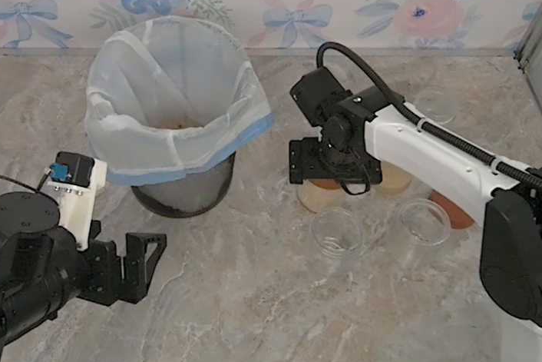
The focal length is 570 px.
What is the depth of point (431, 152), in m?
0.601
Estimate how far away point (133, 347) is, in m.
0.855
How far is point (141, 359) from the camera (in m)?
0.843
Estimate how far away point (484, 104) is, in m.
1.152
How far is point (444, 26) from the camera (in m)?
1.225
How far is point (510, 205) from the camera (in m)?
0.514
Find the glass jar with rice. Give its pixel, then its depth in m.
(333, 230), 0.970 m
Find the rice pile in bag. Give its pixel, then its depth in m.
(179, 121), 1.053 m
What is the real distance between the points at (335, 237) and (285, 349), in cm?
20.0
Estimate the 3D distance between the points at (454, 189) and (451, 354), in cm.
40.1
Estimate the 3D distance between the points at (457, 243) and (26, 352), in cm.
70.6
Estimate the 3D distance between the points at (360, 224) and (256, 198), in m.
0.183
